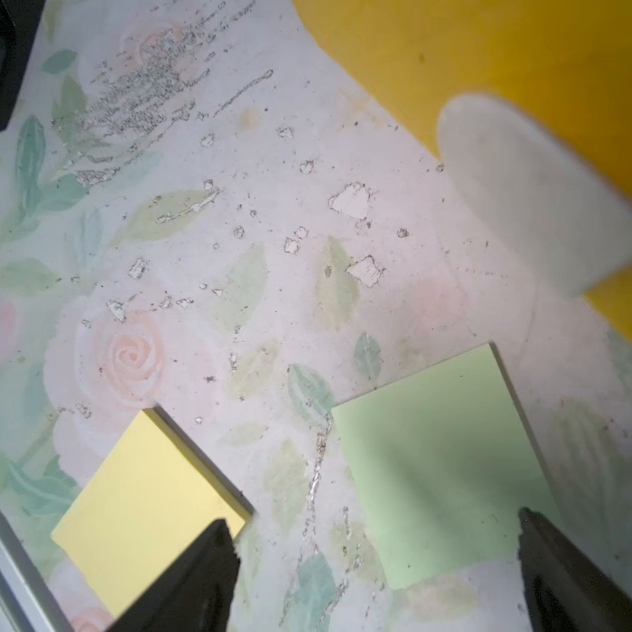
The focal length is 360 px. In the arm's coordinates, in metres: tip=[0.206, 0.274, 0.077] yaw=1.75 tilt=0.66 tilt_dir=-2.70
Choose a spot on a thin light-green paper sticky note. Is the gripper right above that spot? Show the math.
Thin light-green paper sticky note: pixel (443, 471)
Where the gripper would land: (409, 476)
Gap right in the picture ≈ 0.015 m
Gap up in the picture ≈ 0.002 m
Picture right, in the arm's axes = (cos(yaw), sin(yaw)) = (cos(1.75), sin(1.75)) = (-0.178, 0.984)
Picture up, in the arm's axes = (-sin(yaw), cos(yaw)) = (-0.984, -0.178)
Move = gap right × picture right + gap up × picture up = 0.015 × (-0.178, 0.984) + 0.002 × (-0.984, -0.178) = (-0.005, 0.014) m
New position = tip + move = (0.206, 0.274) + (-0.005, 0.014) = (0.201, 0.288) m
Length of the move = √((-0.005)² + 0.014²) = 0.015 m
Lined up (within 0.02 m)? 0.015 < 0.02, so yes
